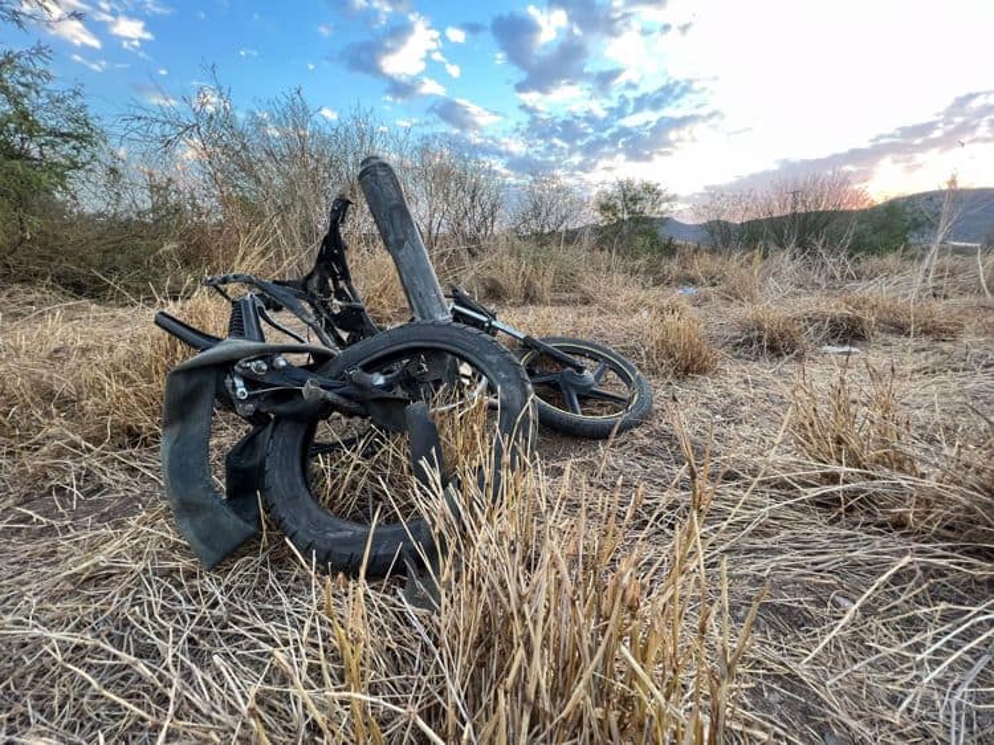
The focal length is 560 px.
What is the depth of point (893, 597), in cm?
99.1
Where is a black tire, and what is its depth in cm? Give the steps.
Position in the image: (386, 534)
Opposite edges: (296, 545), (495, 341)
Apparent size = √((495 - 296)² + (545 - 341)²) = 285 px
Physical size ≈ 58.7 cm
Depth = focal length · physical size / apparent size = 560 · 58.7 / 285 = 115.3 cm
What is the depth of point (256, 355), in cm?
118.0
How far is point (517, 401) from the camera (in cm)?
124.0
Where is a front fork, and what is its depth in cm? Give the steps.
Position in the image: (513, 333)
Opposite edges: (451, 306), (585, 367)
Apparent size = √((585 - 451)² + (367 - 306)²) = 147 px
Physical size ≈ 48.3 cm
Depth = focal length · physical size / apparent size = 560 · 48.3 / 147 = 184.0 cm
